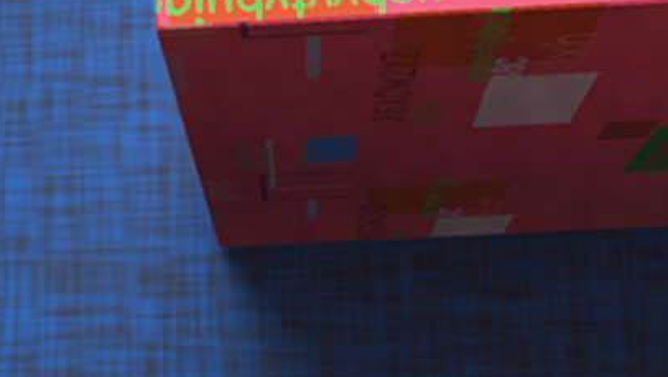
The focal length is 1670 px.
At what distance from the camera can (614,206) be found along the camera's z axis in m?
0.64

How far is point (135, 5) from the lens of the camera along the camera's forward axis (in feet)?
2.29

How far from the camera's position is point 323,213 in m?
0.62

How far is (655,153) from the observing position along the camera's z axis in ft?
1.82

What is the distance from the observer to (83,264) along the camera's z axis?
67.6cm

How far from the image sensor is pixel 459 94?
0.47 m
